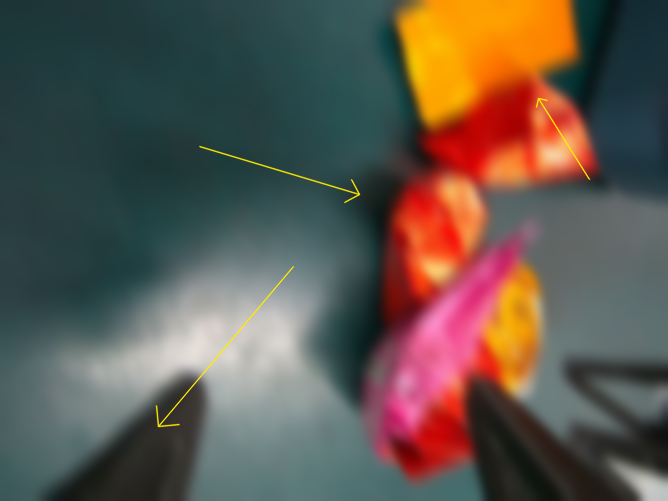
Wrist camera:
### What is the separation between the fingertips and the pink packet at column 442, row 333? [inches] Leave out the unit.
3.2

